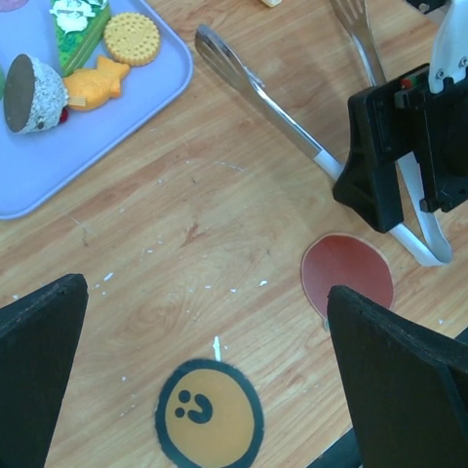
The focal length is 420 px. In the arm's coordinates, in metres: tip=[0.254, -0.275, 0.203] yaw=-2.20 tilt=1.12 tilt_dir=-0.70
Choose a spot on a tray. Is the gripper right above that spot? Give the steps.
Tray: pixel (4, 170)
Going straight down, the gripper lands at: (173, 318)
Offset right in the image ≈ -0.139 m
Offset up in the image ≈ 0.111 m
Image right, in the arm's axes = (cos(yaw), sin(yaw)) = (cos(-2.20), sin(-2.20)) = (-0.589, -0.808)
Image up, in the arm's axes = (-sin(yaw), cos(yaw)) = (0.808, -0.589)
Move = offset right × image right + offset up × image up = -0.139 × (-0.589, -0.808) + 0.111 × (0.808, -0.589) = (0.172, 0.047) m
New position = tip + move = (0.254, -0.275) + (0.172, 0.047) = (0.426, -0.228) m
Distance to move = √(0.172² + 0.047²) = 0.178 m
Lined up (within 0.02 m)? 0.178 ≥ 0.02, so no
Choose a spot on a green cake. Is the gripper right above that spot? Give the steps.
Green cake: pixel (75, 29)
Going straight down, the gripper lands at: (173, 318)
Offset right in the image ≈ -0.088 m
Offset up in the image ≈ 0.217 m
Image right, in the arm's axes = (cos(yaw), sin(yaw)) = (cos(-2.20), sin(-2.20)) = (-0.589, -0.808)
Image up, in the arm's axes = (-sin(yaw), cos(yaw)) = (0.808, -0.589)
Move = offset right × image right + offset up × image up = -0.088 × (-0.589, -0.808) + 0.217 × (0.808, -0.589) = (0.227, -0.057) m
New position = tip + move = (0.254, -0.275) + (0.227, -0.057) = (0.481, -0.332) m
Distance to move = √(0.227² + (-0.057)²) = 0.234 m
Lined up (within 0.02 m)? 0.234 ≥ 0.02, so no
